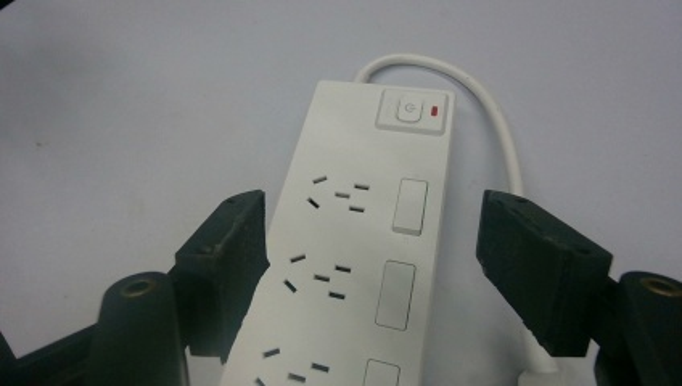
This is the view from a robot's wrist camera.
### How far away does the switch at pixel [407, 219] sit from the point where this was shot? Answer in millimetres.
172

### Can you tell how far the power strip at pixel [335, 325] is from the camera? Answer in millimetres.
156

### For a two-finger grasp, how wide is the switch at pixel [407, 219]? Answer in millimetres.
13

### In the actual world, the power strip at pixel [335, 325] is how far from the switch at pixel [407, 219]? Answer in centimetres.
6.0

